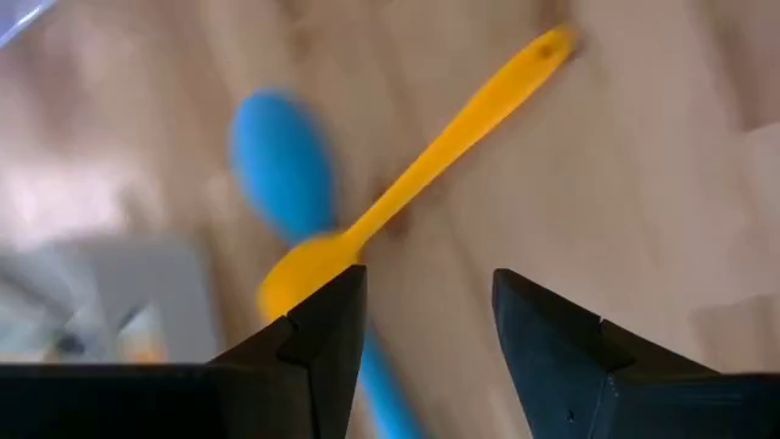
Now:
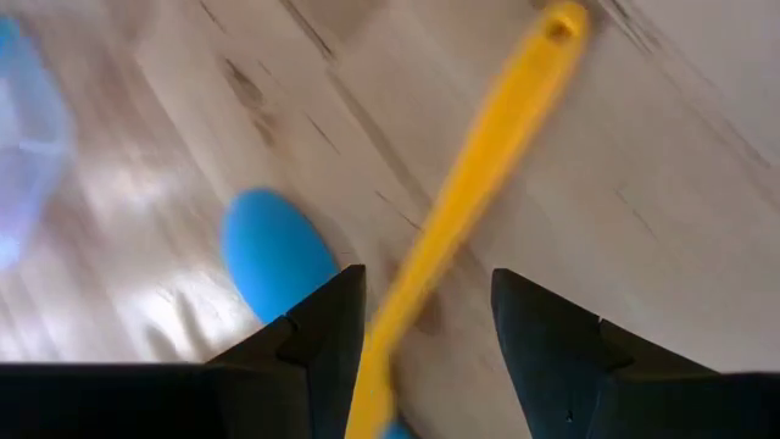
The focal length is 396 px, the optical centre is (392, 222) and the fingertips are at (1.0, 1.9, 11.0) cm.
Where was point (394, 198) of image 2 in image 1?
[396, 129]
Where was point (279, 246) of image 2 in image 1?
[287, 146]
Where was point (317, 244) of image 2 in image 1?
[320, 150]
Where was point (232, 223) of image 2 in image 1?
[244, 120]
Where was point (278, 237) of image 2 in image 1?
[288, 138]
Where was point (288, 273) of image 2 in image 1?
[291, 173]
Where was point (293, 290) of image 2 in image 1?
[291, 188]
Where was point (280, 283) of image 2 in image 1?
[282, 180]
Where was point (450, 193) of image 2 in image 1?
[437, 142]
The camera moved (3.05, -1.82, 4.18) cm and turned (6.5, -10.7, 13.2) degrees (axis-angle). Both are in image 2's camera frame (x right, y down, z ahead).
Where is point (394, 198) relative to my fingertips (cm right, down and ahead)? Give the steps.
Match in image 1: (396, 129)
Lens distortion: small
Without the rotation = (396, 129) rotated by (-6.5, 10.7, -13.2) degrees = (453, 167)
Shift in x = 453 − 394 = 59 px
Pixels from centre = 453 − 392 = 61 px
Depth = (focal length × move right − pixels from centre × move ahead) ÷ shift = (396 × 3.05 − 61 × 4.18) ÷ 59 = (1207.8 − 254.98) ÷ 59 = 952.82 ÷ 59 = 16.1 cm
Right of the camera = (x − centre x) × depth ÷ focal length = (394 − 392) × 16.1 ÷ 396 = 0.1 cm
Down from the camera = (y − centre y) × depth ÷ focal length = (198 − 222) × 16.1 ÷ 396 = -1.0 cm
Offset = (right, down, depth) − fingertips = (0.1, -1.0, 16.1) − (1.0, 1.9, 11.0) = (-0.9, -2.9, 5.1) cm
Between the fingers? no
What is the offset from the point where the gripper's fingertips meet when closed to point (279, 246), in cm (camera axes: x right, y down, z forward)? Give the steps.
Match in image 1: (287, 146)
Lens distortion: small
Without the rotation = (287, 146) rotated by (-6.5, 10.7, -13.2) degrees = (355, 210)
Shift in x = 355 − 279 = 76 px
Pixels from centre = 355 − 392 = -37 px
Depth = (focal length × move right − pixels from centre × move ahead) ÷ shift = (396 × 3.05 − (-37) × 4.18) ÷ 76 = (1207.8 − (-154.66)) ÷ 76 = 1362.46 ÷ 76 = 17.9 cm
Right of the camera = (x − centre x) × depth ÷ focal length = (279 − 392) × 17.9 ÷ 396 = -5.1 cm
Down from the camera = (y − centre y) × depth ÷ focal length = (246 − 222) × 17.9 ÷ 396 = 1.1 cm
Offset = (right, down, depth) − fingertips = (-5.1, 1.1, 17.9) − (1.0, 1.9, 11.0) = (-6.1, -0.8, 6.9) cm
Between the fingers? no
